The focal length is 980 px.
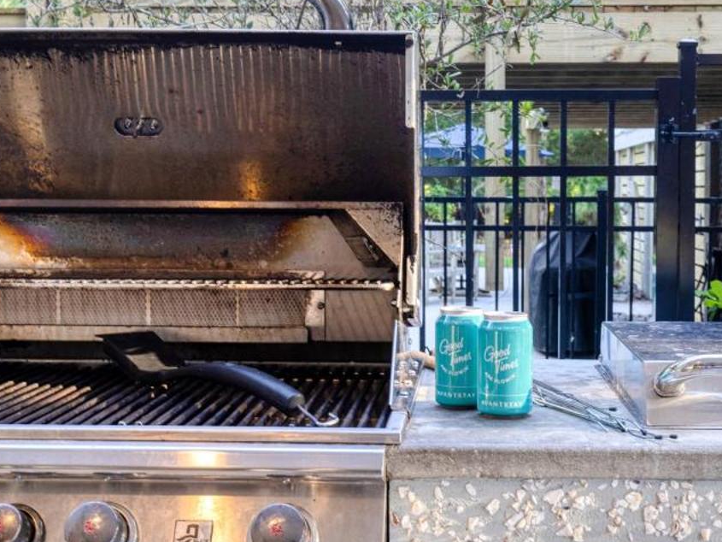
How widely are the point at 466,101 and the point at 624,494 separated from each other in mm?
1861

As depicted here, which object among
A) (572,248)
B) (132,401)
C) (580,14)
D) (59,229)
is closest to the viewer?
(132,401)

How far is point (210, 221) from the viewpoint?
2.04 metres

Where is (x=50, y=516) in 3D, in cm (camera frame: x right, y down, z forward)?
(-45, 36, 148)

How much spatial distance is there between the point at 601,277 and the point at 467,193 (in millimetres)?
873

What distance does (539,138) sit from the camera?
16.6 ft

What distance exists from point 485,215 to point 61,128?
4280 millimetres

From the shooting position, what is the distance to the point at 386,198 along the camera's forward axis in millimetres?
1969

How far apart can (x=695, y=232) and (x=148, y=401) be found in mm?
1827

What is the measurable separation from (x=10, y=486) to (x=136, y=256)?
0.67 m

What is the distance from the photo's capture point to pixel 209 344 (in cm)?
209

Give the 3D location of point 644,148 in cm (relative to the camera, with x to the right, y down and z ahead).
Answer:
(368, -158, 1235)

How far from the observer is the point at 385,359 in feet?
6.68

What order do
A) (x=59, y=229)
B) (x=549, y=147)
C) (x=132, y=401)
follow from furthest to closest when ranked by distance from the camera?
(x=549, y=147)
(x=59, y=229)
(x=132, y=401)

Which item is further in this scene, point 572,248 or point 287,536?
point 572,248

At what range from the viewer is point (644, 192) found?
11.8 m

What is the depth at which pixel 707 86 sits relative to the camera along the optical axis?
6716 millimetres

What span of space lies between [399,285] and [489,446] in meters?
0.50

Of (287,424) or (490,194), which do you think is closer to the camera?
(287,424)

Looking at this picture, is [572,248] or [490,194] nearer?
[572,248]

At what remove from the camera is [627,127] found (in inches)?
297

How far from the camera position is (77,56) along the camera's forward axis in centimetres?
190

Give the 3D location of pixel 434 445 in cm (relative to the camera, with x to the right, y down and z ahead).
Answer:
(11, 26, 146)
